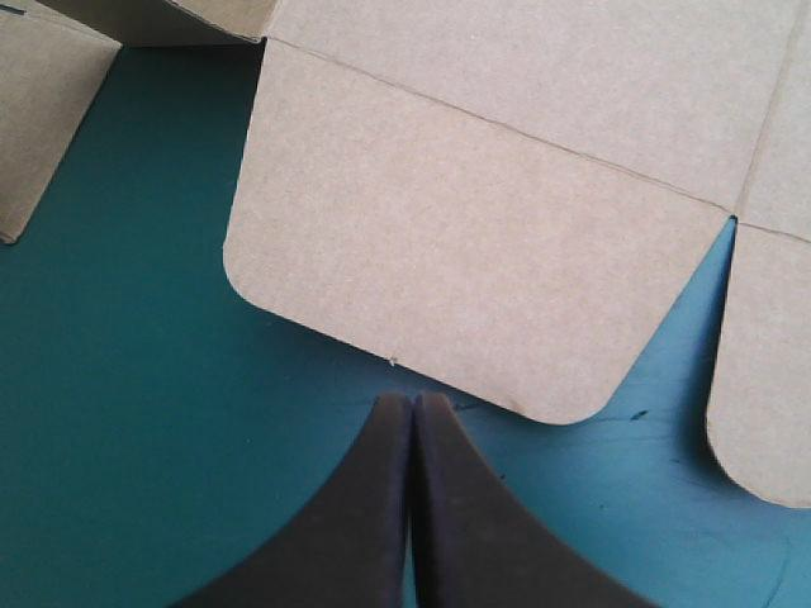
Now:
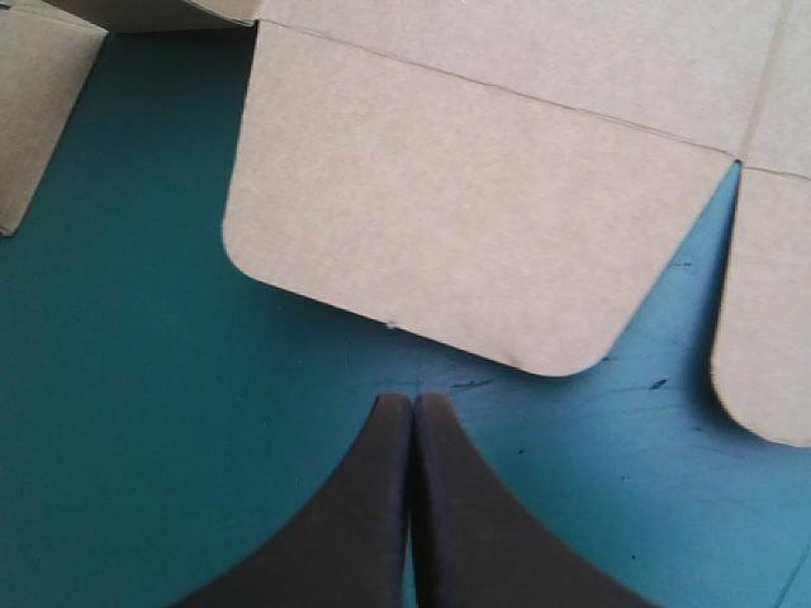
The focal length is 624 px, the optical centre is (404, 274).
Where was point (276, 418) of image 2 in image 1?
[262, 434]
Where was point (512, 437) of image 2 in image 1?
[496, 462]
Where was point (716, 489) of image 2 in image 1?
[693, 521]
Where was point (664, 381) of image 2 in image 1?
[646, 413]
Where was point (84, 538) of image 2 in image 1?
[60, 548]
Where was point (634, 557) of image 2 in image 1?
hidden
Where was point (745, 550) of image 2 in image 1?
[719, 582]
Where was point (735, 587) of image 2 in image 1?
out of view
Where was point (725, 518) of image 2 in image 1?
[701, 550]
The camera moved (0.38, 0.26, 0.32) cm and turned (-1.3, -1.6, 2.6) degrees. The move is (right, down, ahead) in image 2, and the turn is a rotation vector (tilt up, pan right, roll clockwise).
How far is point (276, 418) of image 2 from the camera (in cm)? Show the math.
Match in image 1: (262, 434)
Lens distortion: small
Corrected for the turn = (262, 434) rotated by (1.3, 1.6, -2.6) degrees = (288, 424)
Parallax in x = 288 - 276 = 12 px
Pixels from centre = 288 - 404 = -116 px
Depth = (focal length · move right - pixels from centre · move ahead) / parallax = (624 · 0.38 - (-116) · 0.32) / 12 = (237.12 - (-37.12)) / 12 = 274.24 / 12 = 22.9 cm
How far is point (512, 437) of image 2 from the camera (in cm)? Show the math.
Match in image 1: (496, 462)
Lens distortion: small
Corrected for the turn = (496, 462) rotated by (1.3, 1.6, -2.6) degrees = (521, 443)
Parallax in x = 521 - 512 = 9 px, too small to triangulate
Depth by eye ≈ 21.1 cm
